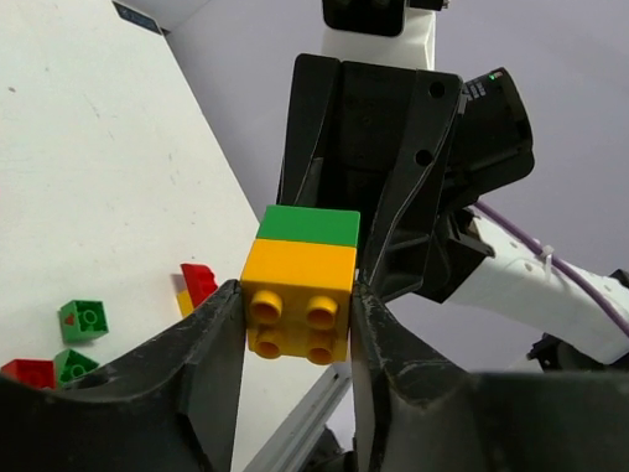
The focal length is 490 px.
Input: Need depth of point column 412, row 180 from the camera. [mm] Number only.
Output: 204
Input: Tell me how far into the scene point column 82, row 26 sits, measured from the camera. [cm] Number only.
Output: 67.2
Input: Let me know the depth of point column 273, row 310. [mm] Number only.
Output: 138
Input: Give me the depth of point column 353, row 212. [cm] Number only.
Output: 15.9
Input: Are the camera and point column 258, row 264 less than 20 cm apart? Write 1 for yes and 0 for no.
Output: 1
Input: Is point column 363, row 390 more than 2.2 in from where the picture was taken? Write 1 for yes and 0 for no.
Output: 1
